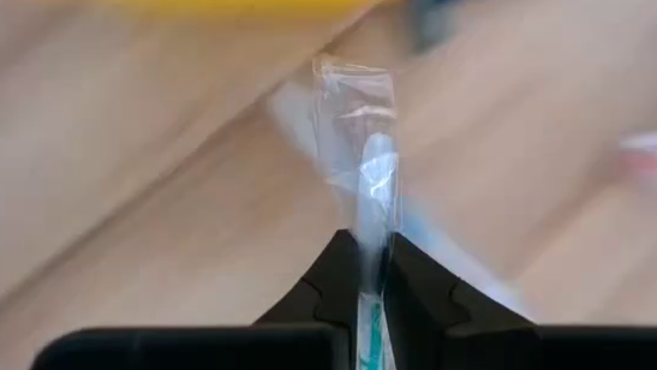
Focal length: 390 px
[INFO] farther object (the wrapped toothbrush at <368, 194> | the point at <18, 12>): the point at <18, 12>
[INFO] farther target (the point at <656, 138>, the point at <65, 109>): the point at <656, 138>
[INFO] excess range of the point at <597, 124> relative to the point at <13, 272>: 3.9 centimetres
[INFO] camera range to the point at <19, 257>: 14.7 centimetres
[INFO] real distance the point at <18, 12> to the wrapped toothbrush at <368, 194>: 14.6 centimetres
